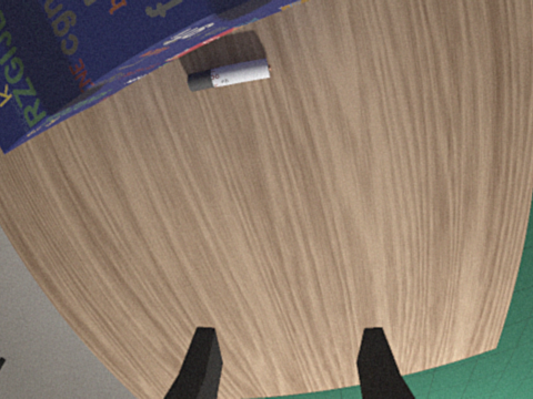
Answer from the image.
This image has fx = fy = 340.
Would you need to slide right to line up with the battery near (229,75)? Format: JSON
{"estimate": false}
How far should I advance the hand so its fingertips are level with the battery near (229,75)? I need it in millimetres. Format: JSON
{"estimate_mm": 98}
